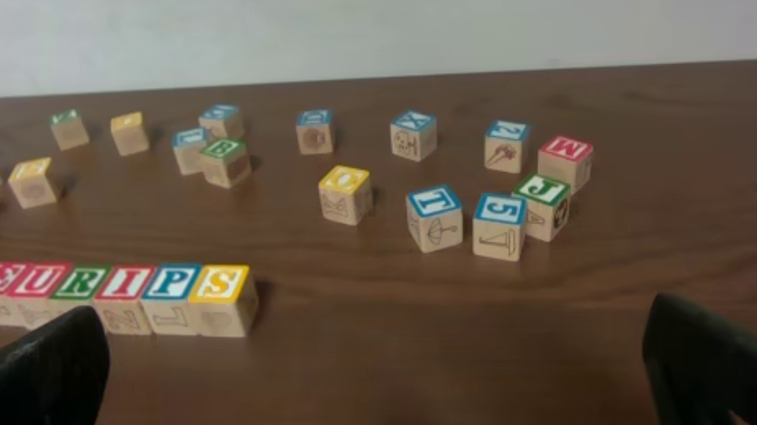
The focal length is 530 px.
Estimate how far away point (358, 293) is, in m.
0.338
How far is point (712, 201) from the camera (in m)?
0.376
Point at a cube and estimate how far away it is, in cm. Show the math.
Location: (432, 214)
Edge pixels: (427, 188), (442, 246)
Apparent size = √((442 − 427)² + (246 − 188)²) = 60 px
True size ≈ 4.1 cm
Distance = focal length × true size / apparent size = 530 × 4.1 / 60 = 36.2 cm
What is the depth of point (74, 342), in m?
0.084
